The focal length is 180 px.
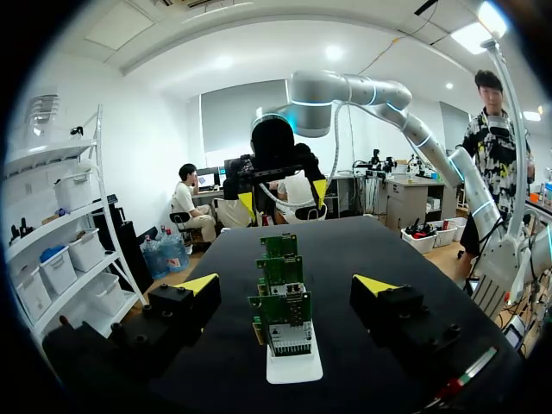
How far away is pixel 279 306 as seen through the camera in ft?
0.55

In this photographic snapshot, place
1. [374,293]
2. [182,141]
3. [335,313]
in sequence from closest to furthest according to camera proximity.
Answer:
[374,293]
[335,313]
[182,141]

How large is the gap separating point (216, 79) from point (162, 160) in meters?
1.60

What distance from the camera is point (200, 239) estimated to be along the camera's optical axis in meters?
2.41

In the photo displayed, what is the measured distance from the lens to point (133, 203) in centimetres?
174.6

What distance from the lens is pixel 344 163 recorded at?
3.00 metres

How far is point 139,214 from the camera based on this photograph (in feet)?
6.09

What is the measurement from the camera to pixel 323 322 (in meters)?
0.28

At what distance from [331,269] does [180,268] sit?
6.302ft

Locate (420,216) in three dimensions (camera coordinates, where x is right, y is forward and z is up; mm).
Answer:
(1603, 1707, -69)

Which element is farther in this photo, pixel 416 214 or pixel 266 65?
pixel 266 65

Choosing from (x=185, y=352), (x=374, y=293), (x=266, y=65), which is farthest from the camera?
(x=266, y=65)

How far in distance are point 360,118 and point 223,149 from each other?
2.54m

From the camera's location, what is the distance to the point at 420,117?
2.65m

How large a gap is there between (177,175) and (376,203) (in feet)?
10.90

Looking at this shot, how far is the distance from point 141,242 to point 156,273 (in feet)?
1.88

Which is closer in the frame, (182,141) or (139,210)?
(139,210)

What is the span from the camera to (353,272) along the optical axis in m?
0.41

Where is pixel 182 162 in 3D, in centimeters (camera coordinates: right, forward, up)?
(-190.1, 291.5, 90.2)

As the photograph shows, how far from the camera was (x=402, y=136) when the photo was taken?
2.75 m

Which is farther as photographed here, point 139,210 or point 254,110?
point 254,110

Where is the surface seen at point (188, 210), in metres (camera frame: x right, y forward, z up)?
(-1.198, 2.043, 0.013)

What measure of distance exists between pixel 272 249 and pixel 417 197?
2.04 metres
